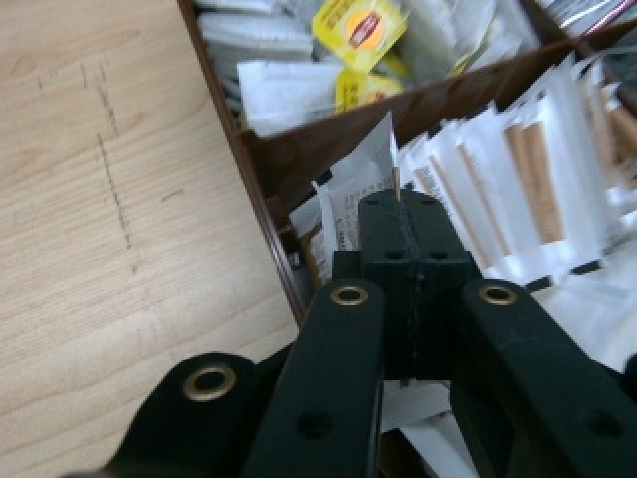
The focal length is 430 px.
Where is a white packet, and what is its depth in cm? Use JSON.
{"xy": [299, 104], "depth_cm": 15.3}
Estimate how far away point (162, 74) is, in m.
0.21
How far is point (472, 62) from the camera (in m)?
0.16
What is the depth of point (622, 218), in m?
0.12
